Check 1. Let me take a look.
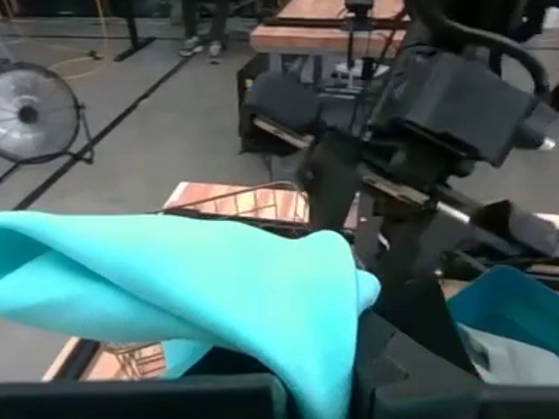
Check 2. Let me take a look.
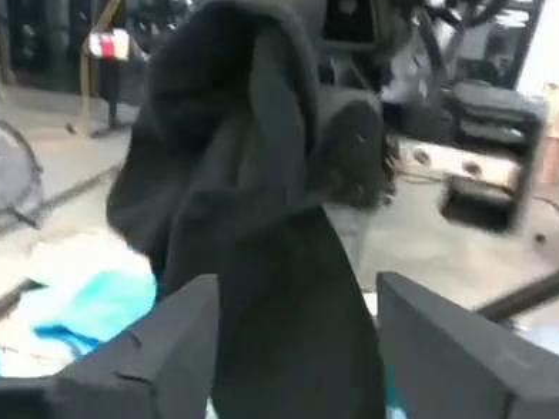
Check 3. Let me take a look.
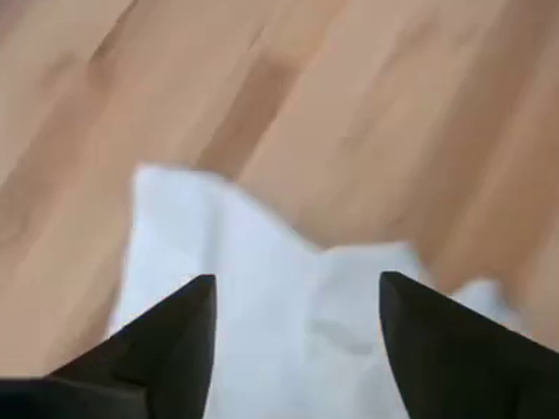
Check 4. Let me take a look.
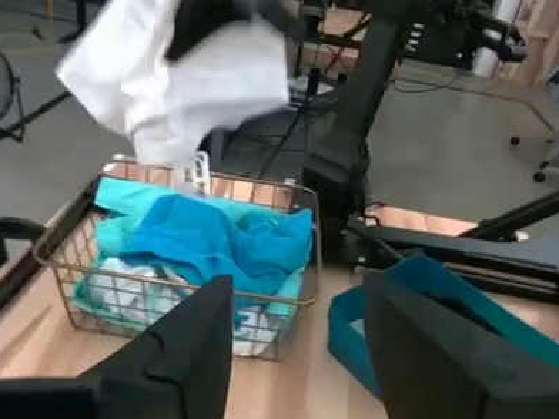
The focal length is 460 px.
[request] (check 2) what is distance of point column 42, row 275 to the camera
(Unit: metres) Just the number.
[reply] 0.51
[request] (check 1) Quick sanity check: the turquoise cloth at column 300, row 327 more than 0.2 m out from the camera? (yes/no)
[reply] no
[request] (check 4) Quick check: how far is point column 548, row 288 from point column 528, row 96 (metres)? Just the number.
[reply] 4.49
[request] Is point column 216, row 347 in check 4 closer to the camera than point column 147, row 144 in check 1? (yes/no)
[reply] yes
